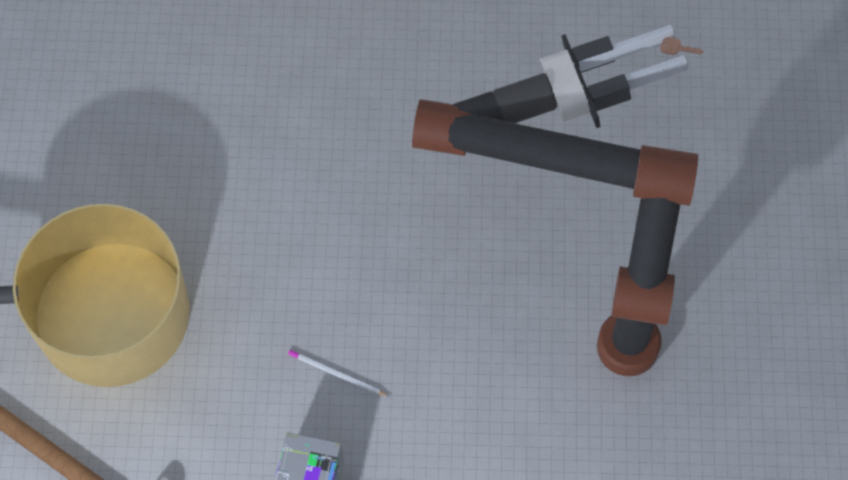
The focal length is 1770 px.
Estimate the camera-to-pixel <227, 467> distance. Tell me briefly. Close to 2.15 meters.
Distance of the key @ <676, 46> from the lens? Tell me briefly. Roughly 2.12 meters from the viewpoint.
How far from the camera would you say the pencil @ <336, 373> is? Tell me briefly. Its depth is about 2.19 meters.
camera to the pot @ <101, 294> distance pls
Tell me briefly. Its depth is about 2.23 meters.
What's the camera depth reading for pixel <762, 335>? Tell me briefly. Around 2.21 meters.
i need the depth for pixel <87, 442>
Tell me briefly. 2.16 meters.
